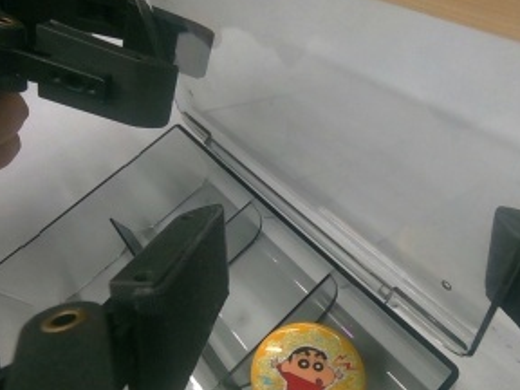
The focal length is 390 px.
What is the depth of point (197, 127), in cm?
20.8
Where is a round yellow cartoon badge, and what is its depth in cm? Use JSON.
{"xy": [307, 372], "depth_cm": 14.5}
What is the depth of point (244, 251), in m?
0.21
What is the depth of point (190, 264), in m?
0.07
